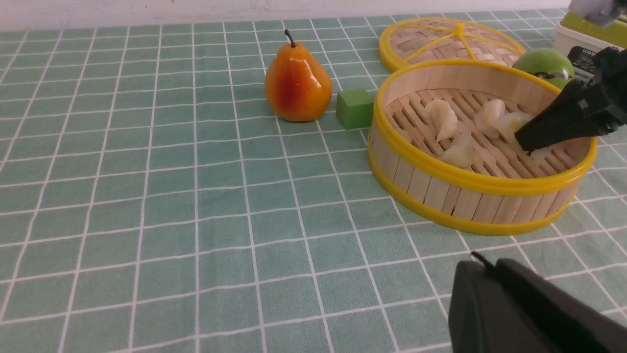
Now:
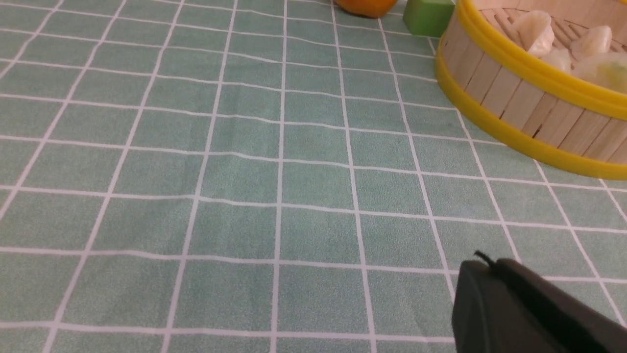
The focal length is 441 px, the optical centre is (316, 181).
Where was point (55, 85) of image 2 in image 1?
[64, 258]
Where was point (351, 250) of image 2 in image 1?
[324, 352]
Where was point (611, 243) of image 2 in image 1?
hidden
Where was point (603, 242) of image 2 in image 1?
hidden
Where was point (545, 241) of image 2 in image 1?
hidden
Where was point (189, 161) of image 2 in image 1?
[185, 303]
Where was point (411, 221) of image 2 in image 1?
[366, 314]
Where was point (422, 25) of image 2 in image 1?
[352, 122]
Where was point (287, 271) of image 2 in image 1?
out of view
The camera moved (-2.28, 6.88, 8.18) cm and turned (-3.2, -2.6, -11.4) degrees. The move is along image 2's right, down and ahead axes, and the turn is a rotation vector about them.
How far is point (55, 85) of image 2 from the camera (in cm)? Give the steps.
Same point in image 1: (64, 258)
Lens distortion: small
Without the rotation = (64, 258) rotated by (3.2, 2.6, 11.4) degrees = (84, 184)
Disparity in y = 184 - 85 = 99 px
Pixels from centre = 184 - 181 = 3 px
Depth = (focal length · move down - pixels from centre · move ahead) / disparity = (441 · 6.88 - 3 · 8.18) / 99 = (3034.08 - 24.54) / 99 = 3009.54 / 99 = 30.4 cm
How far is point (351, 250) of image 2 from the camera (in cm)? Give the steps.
Same point in image 1: (324, 352)
Lens distortion: small
Without the rotation = (324, 352) rotated by (3.2, 2.6, 11.4) degrees = (313, 325)
Disparity in y = 325 - 250 = 75 px
Pixels from centre = 325 - 181 = 144 px
Depth = (focal length · move down - pixels from centre · move ahead) / disparity = (441 · 6.88 - 144 · 8.18) / 75 = (3034.08 - 1177.92) / 75 = 1856.16 / 75 = 24.7 cm
